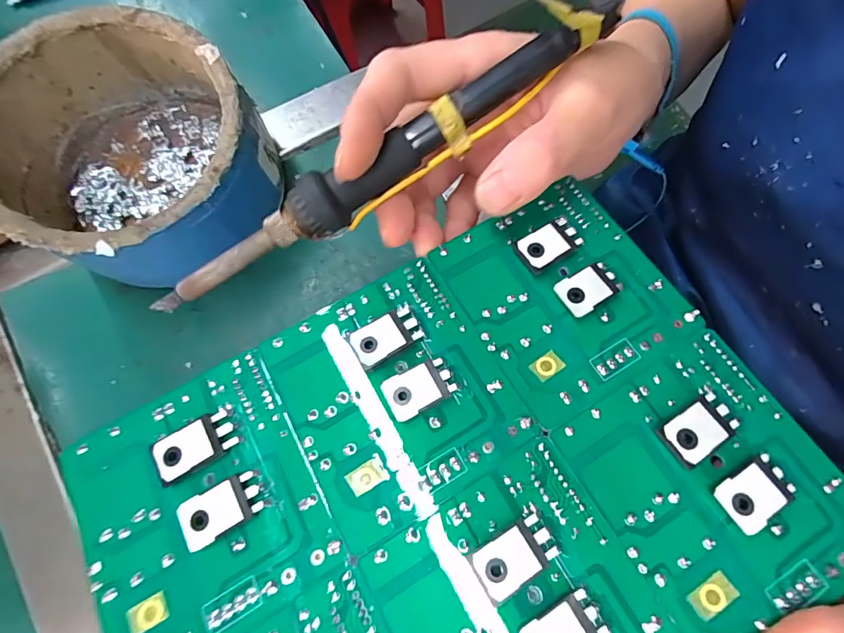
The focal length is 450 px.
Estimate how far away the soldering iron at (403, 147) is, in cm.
16.7
